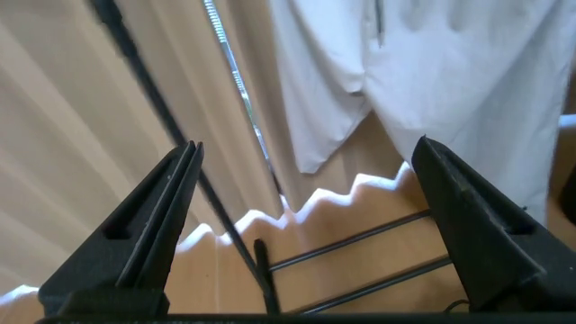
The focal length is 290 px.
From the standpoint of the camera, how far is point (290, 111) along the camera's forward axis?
2.386 feet

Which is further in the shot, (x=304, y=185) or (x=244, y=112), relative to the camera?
(x=304, y=185)

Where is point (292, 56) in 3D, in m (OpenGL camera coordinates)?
(0.017, 0.211, -0.589)

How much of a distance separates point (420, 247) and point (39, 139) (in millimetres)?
1109

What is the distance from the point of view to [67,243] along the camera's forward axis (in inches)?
40.18

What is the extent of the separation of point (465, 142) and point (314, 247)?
62.6cm

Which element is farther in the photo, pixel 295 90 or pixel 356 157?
pixel 356 157

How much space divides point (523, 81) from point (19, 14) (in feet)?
2.803

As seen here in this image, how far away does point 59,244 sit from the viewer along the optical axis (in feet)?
3.346

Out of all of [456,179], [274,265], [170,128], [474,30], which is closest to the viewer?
[456,179]

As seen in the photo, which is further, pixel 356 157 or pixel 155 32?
pixel 356 157

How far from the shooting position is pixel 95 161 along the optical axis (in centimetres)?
83.3

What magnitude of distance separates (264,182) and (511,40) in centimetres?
73.6

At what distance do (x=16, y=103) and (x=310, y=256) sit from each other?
2.903 ft

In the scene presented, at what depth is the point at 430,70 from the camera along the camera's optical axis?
1.359ft

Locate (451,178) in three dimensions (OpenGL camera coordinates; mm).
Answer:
(73, -7, -128)

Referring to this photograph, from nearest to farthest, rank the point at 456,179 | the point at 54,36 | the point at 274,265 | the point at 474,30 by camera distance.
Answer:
1. the point at 456,179
2. the point at 474,30
3. the point at 54,36
4. the point at 274,265

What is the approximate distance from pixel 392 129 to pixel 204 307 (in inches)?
31.47

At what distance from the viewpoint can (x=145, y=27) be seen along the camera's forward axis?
2.104 feet

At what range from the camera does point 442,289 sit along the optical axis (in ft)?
2.626

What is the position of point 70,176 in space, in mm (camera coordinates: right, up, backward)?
(-620, -44, -855)

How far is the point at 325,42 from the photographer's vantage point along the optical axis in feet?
1.611

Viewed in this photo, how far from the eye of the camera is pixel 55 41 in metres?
0.617
